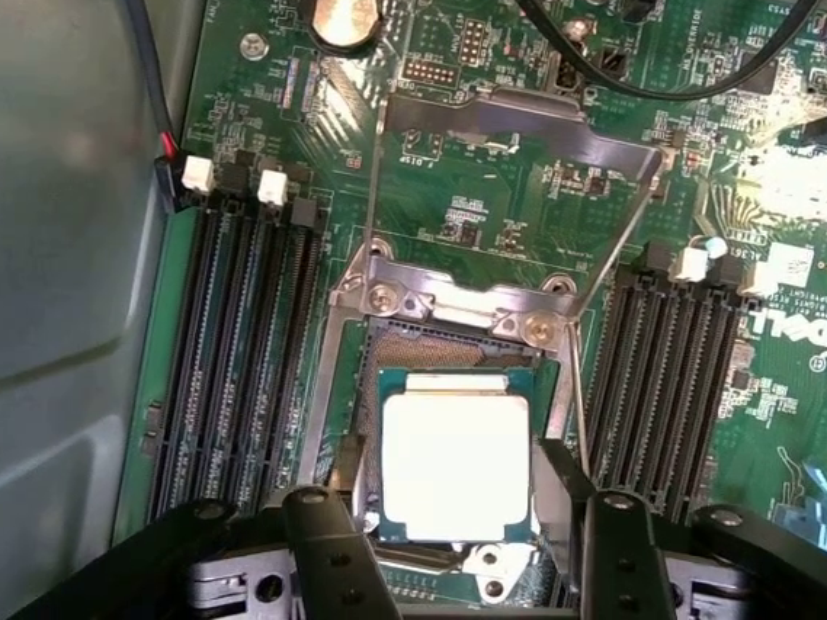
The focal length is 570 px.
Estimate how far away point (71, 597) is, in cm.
7.3
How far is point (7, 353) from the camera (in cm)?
11.4
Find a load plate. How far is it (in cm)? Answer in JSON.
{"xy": [518, 127], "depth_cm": 11.6}
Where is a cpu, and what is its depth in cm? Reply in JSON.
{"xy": [458, 463], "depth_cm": 15.6}
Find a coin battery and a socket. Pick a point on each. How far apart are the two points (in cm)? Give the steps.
Coin battery: pixel (343, 9), depth ≈ 16.1 cm
Socket: pixel (430, 350), depth ≈ 16.6 cm
Offset in the image plane ≈ 10.0 cm
Depth offset = 16.6 - 16.1 = 0.5 cm
Total distance = √(offset in the image plane² + depth offset²) = √(10.0² + 0.5²) = 10.0 cm
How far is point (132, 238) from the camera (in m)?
0.16
